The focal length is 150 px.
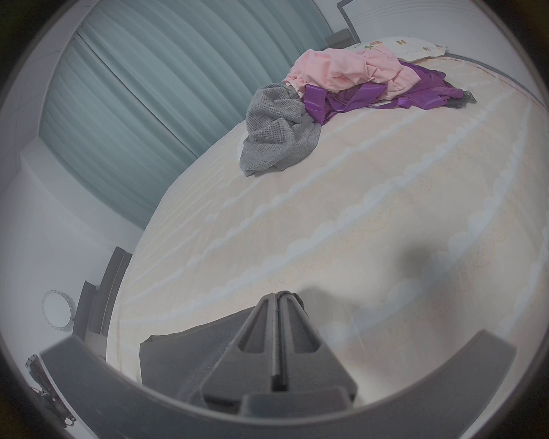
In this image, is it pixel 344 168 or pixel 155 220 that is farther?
pixel 155 220

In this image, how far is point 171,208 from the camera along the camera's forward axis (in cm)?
56.4

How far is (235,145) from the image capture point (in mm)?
526

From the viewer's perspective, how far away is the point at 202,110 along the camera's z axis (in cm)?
102.5

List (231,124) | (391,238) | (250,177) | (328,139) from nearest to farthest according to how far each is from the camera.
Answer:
1. (391,238)
2. (328,139)
3. (250,177)
4. (231,124)

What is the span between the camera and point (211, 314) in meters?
0.145

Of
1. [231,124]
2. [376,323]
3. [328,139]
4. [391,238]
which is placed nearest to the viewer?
[376,323]

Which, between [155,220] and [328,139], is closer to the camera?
[328,139]

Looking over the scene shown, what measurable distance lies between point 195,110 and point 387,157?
1.490 meters

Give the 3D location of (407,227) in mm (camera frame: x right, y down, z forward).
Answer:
(101, 6, 90)

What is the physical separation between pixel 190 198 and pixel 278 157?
0.370m

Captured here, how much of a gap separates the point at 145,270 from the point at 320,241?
21.03 inches

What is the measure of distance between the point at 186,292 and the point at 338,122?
382 mm

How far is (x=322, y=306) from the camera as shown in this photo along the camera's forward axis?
0.317 ft

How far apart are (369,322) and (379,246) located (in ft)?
0.179

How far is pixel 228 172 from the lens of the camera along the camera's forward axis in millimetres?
359

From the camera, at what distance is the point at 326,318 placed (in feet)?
0.296

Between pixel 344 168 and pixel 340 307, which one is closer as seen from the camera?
pixel 340 307

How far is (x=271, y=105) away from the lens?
20.1 cm

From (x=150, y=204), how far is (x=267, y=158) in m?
2.114

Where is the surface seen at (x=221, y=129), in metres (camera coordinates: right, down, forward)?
(-0.482, -0.820, 1.179)

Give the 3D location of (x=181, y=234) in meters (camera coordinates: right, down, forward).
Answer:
(-0.227, 0.034, 0.324)

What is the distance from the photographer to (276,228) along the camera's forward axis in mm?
164
